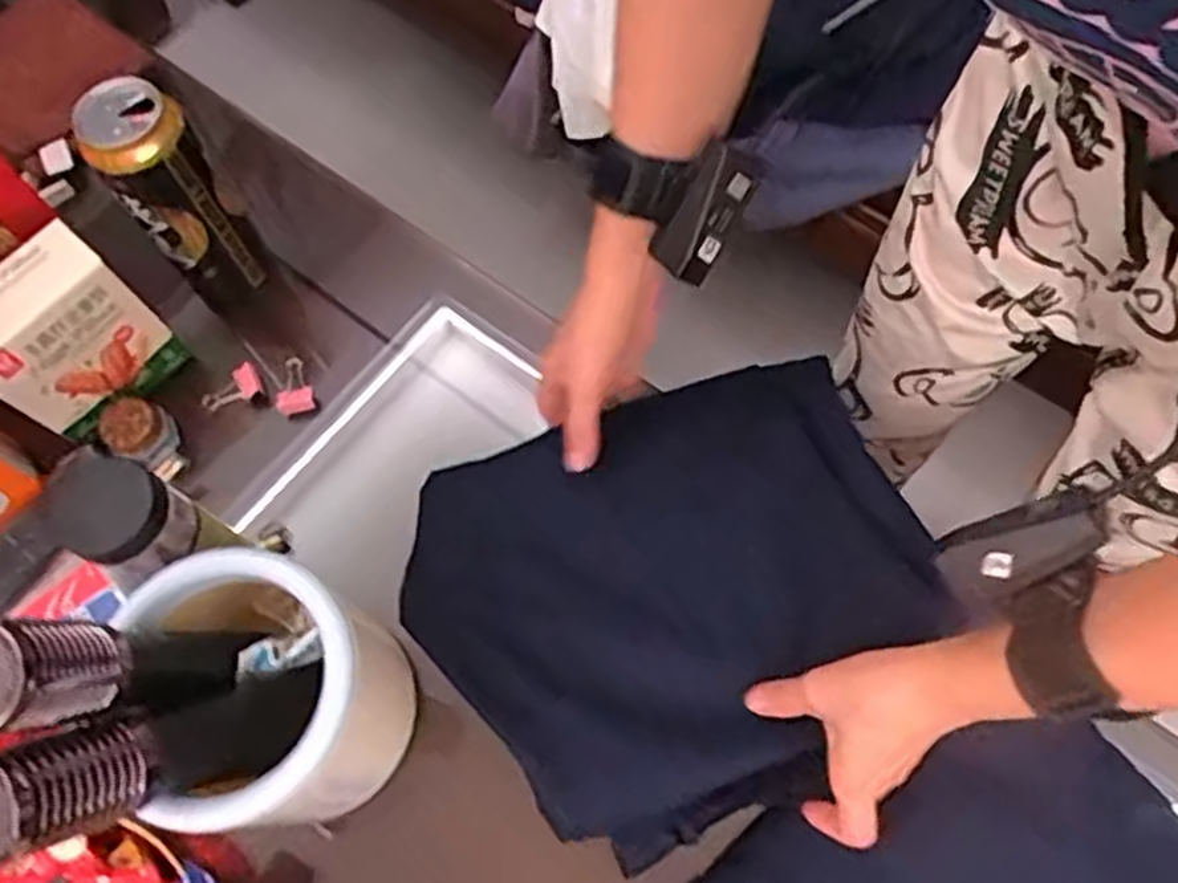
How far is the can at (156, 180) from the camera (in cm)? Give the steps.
Edges: (91, 87), (261, 287)
Real span ≈ 17.3 cm
Apparent span = √((261 − 91)² + (287 − 87)²) = 262 px
Focal length ≈ 880 px
Distance from the camera = focal length × real span / apparent span = 880 × 17.3 / 262 = 58.1 cm
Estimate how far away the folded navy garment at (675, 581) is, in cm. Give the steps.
Edges: (477, 710), (880, 473)
Real span ≈ 27.6 cm
Apparent span = √((880 − 477)² + (710 − 473)²) = 468 px
Distance from the camera = focal length × real span / apparent span = 880 × 27.6 / 468 = 51.9 cm
